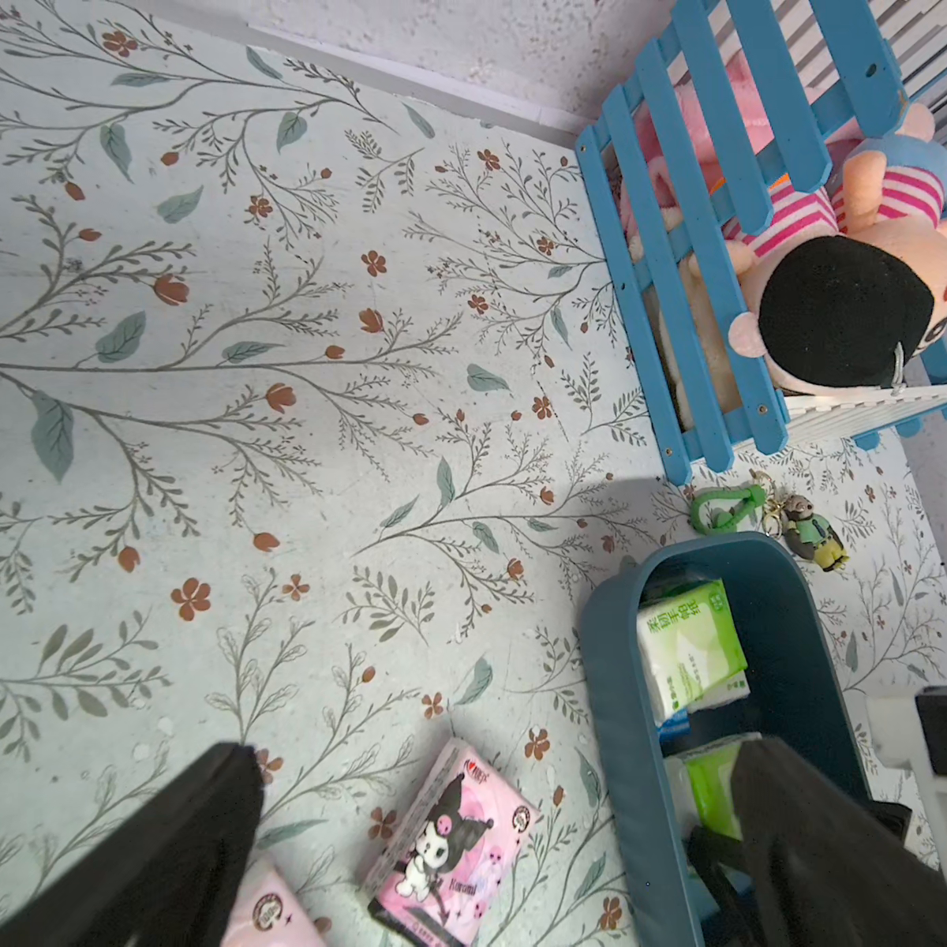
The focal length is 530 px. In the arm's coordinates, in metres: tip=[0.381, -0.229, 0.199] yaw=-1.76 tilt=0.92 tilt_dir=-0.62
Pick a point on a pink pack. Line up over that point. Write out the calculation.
Pink pack: pixel (434, 876)
Where the gripper would land: (318, 706)
Offset right in the picture ≈ 0.052 m
Offset up in the picture ≈ -0.066 m
Picture right, in the arm's axes = (cos(yaw), sin(yaw)) = (cos(-1.76), sin(-1.76)) = (-0.188, -0.982)
Picture up, in the arm's axes = (-sin(yaw), cos(yaw)) = (0.982, -0.188)
Move = offset right * picture right + offset up * picture up = 0.052 * (-0.188, -0.982) + (-0.066) * (0.982, -0.188) = (-0.075, -0.039) m
New position = tip + move = (0.381, -0.229) + (-0.075, -0.039) = (0.306, -0.268) m
Length of the move = sqrt((-0.075)^2 + (-0.039)^2) = 0.085 m
Lined up already (within 0.02 m)? 0.085 >= 0.02, so no
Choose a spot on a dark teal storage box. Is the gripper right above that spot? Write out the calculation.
Dark teal storage box: pixel (792, 708)
Where the gripper would land: (318, 706)
Offset right in the picture ≈ 0.318 m
Offset up in the picture ≈ -0.010 m
Picture right, in the arm's axes = (cos(yaw), sin(yaw)) = (cos(-1.76), sin(-1.76)) = (-0.188, -0.982)
Picture up, in the arm's axes = (-sin(yaw), cos(yaw)) = (0.982, -0.188)
Move = offset right * picture right + offset up * picture up = 0.318 * (-0.188, -0.982) + (-0.010) * (0.982, -0.188) = (-0.070, -0.310) m
New position = tip + move = (0.381, -0.229) + (-0.070, -0.310) = (0.311, -0.539) m
Length of the move = sqrt((-0.070)^2 + (-0.310)^2) = 0.318 m
Lined up (within 0.02 m)? 0.318 >= 0.02, so no
